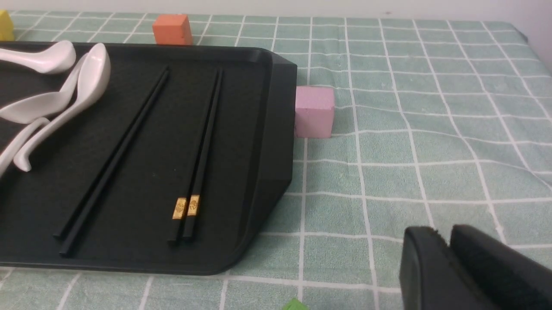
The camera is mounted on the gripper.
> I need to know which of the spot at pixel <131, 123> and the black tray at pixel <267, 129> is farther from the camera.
The more distant is the spot at pixel <131, 123>.
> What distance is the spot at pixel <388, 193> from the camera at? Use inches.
Approximately 12.1in.
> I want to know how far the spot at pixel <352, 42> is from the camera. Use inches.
Roughly 20.3in from the viewpoint.
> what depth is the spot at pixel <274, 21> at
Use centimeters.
56.6cm from the camera.
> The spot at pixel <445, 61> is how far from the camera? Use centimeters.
That's 47.2cm.
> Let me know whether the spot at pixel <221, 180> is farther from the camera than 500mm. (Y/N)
N.
